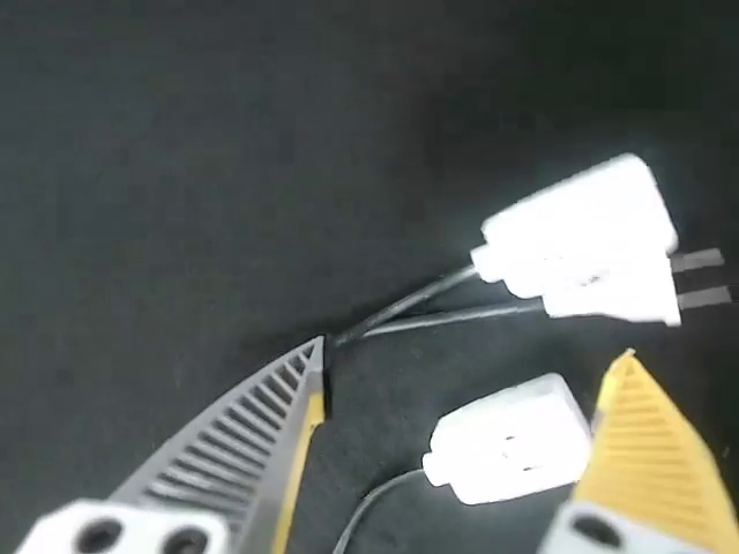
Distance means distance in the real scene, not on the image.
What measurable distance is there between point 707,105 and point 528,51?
0.058 m

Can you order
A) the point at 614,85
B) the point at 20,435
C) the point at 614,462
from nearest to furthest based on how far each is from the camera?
the point at 614,462 < the point at 614,85 < the point at 20,435

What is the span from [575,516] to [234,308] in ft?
0.522

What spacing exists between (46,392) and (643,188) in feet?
0.802

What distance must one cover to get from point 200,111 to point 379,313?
0.338 ft

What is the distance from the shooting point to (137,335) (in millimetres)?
218

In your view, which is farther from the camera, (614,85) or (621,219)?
(614,85)

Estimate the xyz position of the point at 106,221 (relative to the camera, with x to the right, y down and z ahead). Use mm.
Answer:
(-102, -20, 216)

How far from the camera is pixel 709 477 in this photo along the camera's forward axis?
0.078 metres

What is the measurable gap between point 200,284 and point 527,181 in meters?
0.129

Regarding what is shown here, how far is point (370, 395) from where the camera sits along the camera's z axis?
0.653 feet

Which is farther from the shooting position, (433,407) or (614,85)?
(433,407)

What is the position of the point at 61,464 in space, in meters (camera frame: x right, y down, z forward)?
(-0.132, 0.087, 0.236)

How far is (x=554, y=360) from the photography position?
18.3cm

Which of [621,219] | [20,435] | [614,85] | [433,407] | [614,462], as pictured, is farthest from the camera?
[20,435]

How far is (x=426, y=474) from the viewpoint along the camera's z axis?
0.648 feet

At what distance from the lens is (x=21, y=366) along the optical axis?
0.234 m

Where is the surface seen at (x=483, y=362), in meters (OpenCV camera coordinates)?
(0.045, 0.033, 0.188)

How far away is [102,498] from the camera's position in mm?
233

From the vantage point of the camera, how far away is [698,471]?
79 mm

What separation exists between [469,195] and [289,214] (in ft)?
0.218

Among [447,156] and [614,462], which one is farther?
[447,156]

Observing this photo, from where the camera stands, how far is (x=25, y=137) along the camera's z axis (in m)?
0.221
